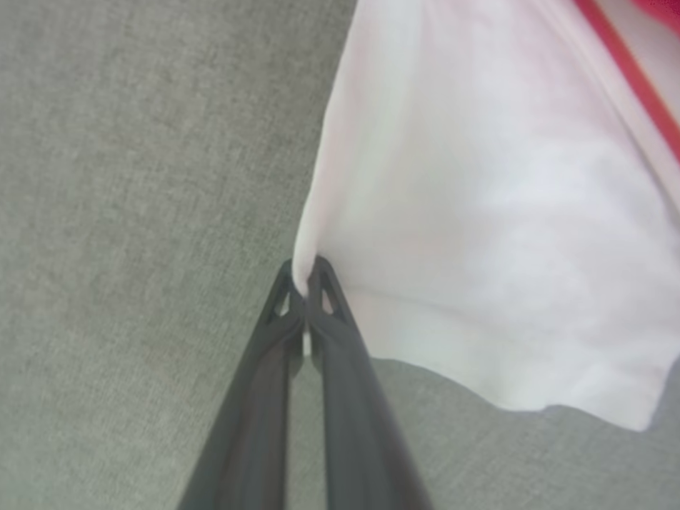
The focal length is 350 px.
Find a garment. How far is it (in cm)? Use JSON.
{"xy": [496, 225], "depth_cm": 10.0}
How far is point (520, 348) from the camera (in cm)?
10.9
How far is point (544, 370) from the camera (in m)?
0.110
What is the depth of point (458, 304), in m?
0.109
